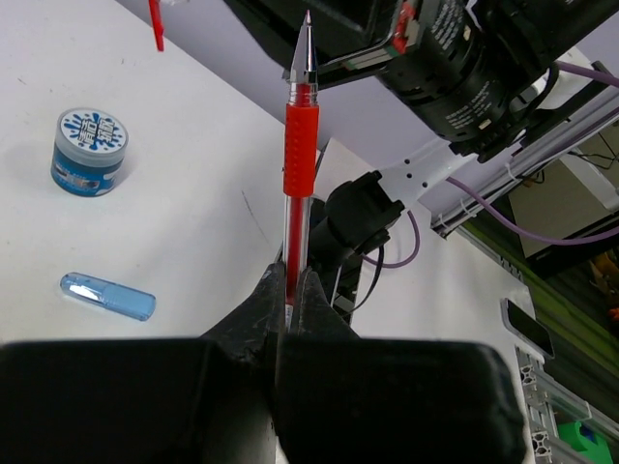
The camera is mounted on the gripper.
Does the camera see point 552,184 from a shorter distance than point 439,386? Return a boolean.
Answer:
false
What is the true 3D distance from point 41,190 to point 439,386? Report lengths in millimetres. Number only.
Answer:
457
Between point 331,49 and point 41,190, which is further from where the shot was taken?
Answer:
point 41,190
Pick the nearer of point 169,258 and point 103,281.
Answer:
point 103,281
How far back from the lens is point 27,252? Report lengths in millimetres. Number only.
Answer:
347
